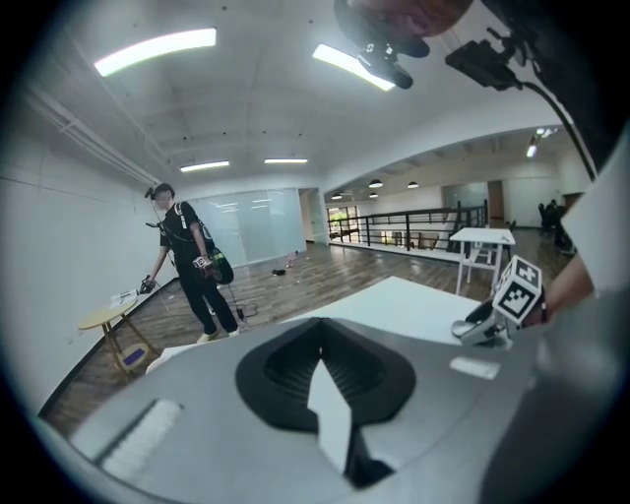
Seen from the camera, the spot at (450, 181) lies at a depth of 349 cm.
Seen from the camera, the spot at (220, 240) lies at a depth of 374 cm.
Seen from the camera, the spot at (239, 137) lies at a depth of 284 cm.
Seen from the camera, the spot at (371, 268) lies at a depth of 256 cm.
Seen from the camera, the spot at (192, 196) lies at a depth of 322 cm.
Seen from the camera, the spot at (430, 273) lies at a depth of 190 cm.
